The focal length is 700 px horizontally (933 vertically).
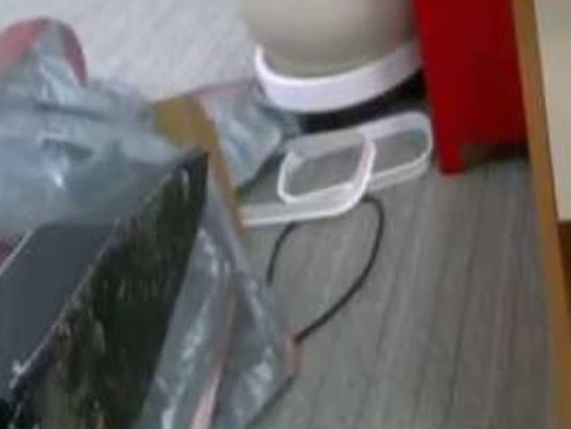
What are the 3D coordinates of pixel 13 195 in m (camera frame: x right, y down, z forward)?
(-0.260, -0.016, 0.749)

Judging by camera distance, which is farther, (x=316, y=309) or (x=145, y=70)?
(x=145, y=70)

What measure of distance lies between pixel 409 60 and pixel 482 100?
0.197 metres

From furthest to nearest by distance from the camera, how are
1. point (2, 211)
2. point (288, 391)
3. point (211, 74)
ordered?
1. point (211, 74)
2. point (288, 391)
3. point (2, 211)

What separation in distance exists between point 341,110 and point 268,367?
458 millimetres

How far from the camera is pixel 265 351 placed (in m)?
0.842

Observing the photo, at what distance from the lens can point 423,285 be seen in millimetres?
885

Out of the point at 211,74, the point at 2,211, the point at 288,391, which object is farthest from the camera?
the point at 211,74

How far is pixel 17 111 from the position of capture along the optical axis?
76.3cm

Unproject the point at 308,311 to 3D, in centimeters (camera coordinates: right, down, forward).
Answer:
(3.3, 9.4, 93.0)

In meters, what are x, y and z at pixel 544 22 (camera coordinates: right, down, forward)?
(0.150, -0.084, 0.382)

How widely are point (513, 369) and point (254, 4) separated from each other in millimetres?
621

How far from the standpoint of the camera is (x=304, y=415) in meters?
0.817

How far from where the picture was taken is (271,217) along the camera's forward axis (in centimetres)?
109.2

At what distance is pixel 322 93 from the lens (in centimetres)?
114.4

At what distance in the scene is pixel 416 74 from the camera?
119.5cm

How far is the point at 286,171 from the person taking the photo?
115.0cm

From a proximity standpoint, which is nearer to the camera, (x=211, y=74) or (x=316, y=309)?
(x=316, y=309)

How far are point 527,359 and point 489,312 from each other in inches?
3.08

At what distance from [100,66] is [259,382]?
120.5 centimetres

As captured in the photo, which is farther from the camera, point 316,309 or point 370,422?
point 316,309

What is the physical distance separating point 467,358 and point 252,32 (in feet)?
1.947

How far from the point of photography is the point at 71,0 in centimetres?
237.0
